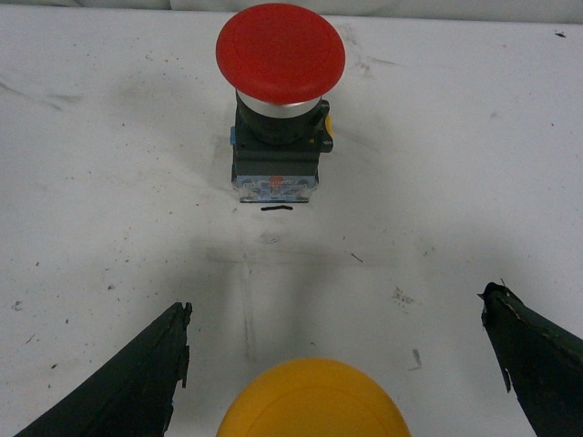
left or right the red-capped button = left
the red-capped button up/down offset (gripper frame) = up by 6cm
